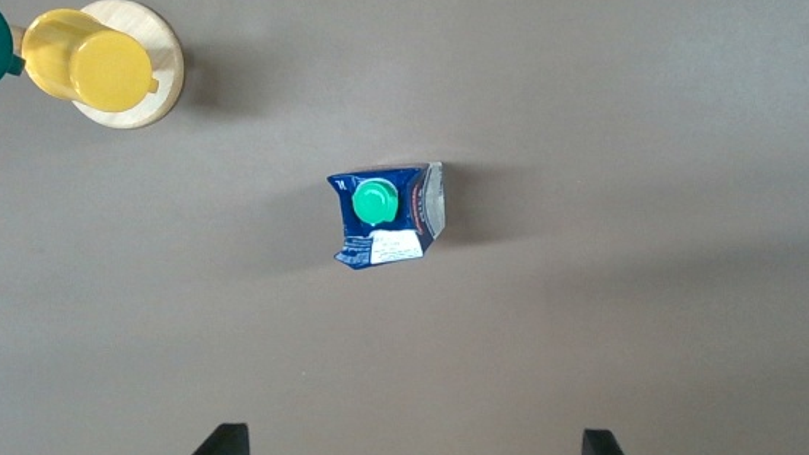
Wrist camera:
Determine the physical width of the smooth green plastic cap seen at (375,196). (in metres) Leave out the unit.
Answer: 0.03
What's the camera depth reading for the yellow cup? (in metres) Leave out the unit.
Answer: 0.44
